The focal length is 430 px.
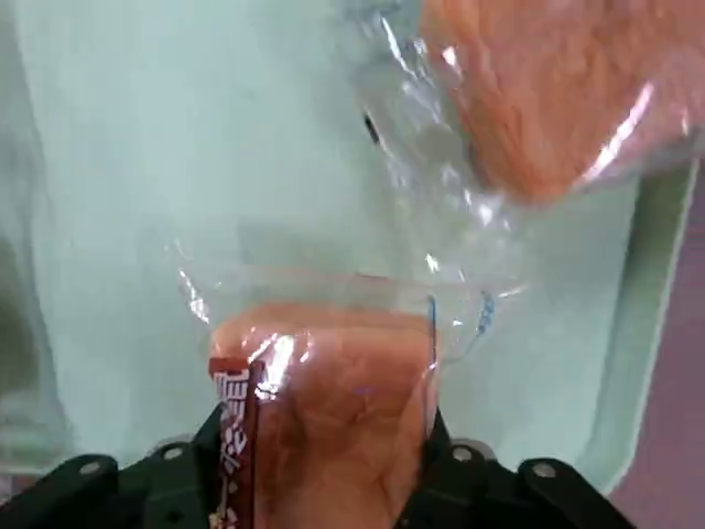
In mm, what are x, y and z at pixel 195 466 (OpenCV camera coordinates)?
(-37, 46, 99)

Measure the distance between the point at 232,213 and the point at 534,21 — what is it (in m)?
0.123

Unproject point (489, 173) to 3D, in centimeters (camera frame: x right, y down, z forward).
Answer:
(5.1, -3.6, 16.0)

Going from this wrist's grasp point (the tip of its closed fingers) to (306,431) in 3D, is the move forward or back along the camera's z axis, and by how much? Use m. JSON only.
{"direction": "back", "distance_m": 0.031}

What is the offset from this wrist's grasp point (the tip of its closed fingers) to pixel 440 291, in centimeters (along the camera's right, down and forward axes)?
(4.3, -4.2, 1.8)

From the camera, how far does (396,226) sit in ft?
0.563

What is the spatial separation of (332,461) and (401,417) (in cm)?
2.4

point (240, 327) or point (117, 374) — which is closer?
point (240, 327)

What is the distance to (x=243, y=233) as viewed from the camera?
0.175 meters

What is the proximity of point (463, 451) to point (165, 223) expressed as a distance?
0.142 m

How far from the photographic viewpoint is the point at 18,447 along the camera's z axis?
0.653 ft

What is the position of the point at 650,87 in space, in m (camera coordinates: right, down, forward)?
(0.080, -0.049, 0.114)

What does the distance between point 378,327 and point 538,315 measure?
86 mm

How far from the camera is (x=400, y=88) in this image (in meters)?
0.161

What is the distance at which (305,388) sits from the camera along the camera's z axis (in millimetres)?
124

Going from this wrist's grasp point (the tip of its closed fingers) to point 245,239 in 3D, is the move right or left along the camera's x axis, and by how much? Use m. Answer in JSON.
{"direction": "left", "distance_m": 0.037}

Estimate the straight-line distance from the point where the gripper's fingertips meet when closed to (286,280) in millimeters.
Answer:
54

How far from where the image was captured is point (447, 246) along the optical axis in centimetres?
17.2

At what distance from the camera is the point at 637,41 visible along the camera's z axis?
11.1 centimetres

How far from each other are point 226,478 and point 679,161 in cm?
18.4

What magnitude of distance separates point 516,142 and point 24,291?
205 millimetres

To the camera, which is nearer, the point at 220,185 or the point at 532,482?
the point at 532,482

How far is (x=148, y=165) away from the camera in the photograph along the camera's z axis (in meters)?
0.171

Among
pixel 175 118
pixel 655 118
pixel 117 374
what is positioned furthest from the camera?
pixel 117 374

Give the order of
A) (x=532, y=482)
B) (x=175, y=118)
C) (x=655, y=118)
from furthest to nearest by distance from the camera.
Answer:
(x=175, y=118), (x=655, y=118), (x=532, y=482)

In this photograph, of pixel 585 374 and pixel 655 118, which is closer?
pixel 655 118

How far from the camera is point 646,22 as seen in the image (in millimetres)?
110
